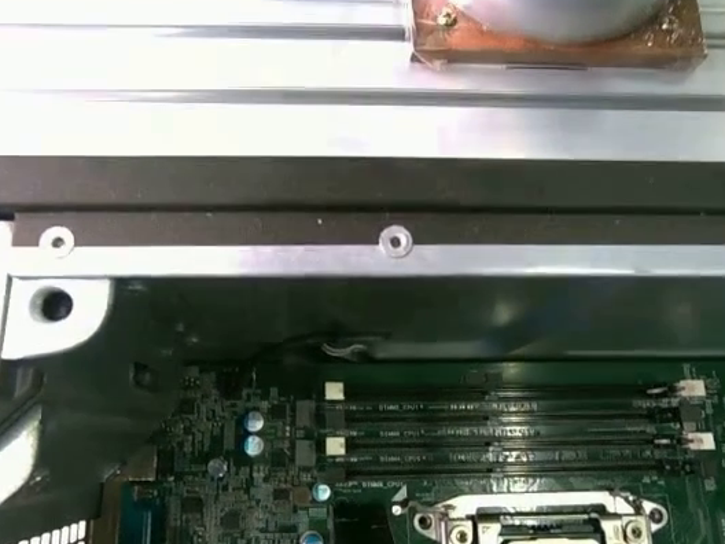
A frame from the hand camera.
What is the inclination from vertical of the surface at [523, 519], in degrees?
Approximately 68°
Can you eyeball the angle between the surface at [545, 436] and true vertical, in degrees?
Approximately 88°
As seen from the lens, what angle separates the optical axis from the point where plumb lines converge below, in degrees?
Approximately 18°
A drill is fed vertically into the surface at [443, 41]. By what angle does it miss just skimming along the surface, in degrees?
Approximately 83°
